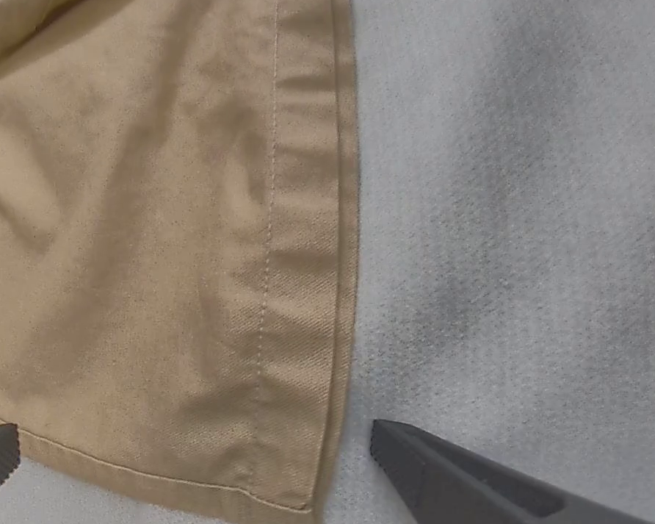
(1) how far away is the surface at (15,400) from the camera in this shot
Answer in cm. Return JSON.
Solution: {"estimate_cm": 13.1}
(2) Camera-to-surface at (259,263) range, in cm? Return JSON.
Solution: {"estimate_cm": 11.0}
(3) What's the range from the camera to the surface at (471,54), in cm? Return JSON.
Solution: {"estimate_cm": 10.3}
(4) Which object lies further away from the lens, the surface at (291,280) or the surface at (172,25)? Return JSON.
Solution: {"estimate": "surface at (172,25)"}
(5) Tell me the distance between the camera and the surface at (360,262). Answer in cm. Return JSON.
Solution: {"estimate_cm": 10.5}
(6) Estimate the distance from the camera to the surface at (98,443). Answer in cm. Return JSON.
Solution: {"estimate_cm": 11.6}
